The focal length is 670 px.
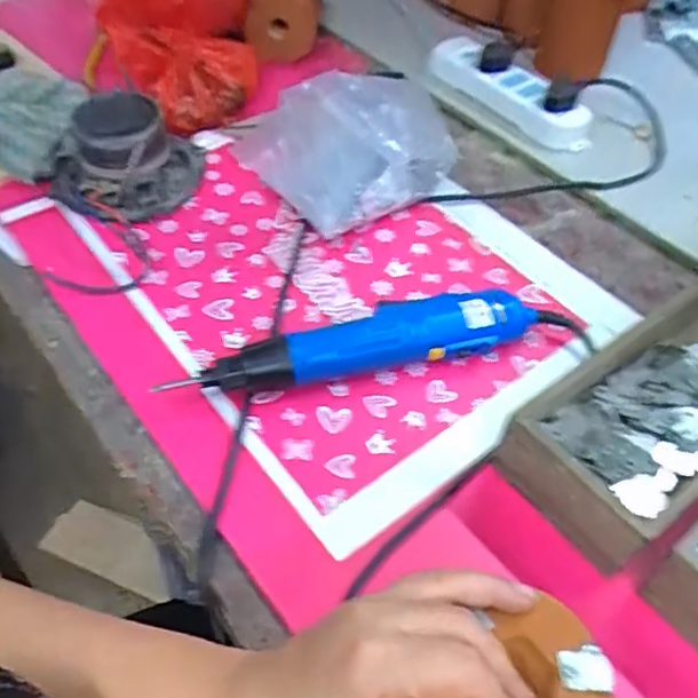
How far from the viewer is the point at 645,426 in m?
0.431

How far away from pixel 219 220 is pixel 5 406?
3.376 feet

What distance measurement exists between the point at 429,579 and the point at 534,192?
46.7 centimetres

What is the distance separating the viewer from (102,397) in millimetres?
473

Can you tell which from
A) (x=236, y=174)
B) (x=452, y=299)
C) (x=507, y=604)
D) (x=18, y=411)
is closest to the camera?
(x=507, y=604)

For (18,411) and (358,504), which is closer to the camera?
(358,504)

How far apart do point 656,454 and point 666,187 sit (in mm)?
348

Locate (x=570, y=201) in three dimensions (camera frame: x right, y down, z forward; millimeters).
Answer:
(216, -144, 650)

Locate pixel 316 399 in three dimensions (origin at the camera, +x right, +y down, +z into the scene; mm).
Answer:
(-23, 36, 473)

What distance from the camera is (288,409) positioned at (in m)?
0.466

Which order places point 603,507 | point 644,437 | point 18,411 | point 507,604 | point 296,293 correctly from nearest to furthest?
point 507,604
point 603,507
point 644,437
point 296,293
point 18,411

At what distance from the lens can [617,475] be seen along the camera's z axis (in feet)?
1.315

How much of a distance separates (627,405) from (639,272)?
203 mm

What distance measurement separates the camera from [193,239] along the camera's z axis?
1.910 ft

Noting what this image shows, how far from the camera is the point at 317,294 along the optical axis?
21.57 inches

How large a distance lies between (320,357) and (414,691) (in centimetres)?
26.5

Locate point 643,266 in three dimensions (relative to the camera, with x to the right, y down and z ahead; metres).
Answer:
(0.265, -0.075, 0.599)

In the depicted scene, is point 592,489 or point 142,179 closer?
point 592,489

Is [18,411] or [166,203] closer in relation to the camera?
[166,203]

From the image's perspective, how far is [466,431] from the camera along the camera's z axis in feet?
1.534

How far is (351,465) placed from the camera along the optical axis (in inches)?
17.55

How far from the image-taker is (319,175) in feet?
2.081

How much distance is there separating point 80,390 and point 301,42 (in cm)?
62.8
